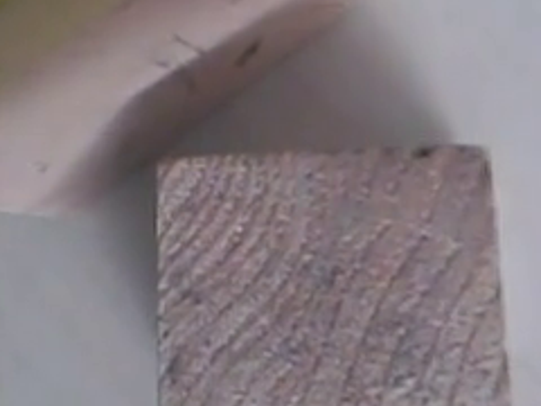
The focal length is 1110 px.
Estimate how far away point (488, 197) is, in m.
0.157
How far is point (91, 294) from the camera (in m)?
0.211
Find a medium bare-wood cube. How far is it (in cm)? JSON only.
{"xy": [334, 364], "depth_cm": 15.5}
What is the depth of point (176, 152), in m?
0.213
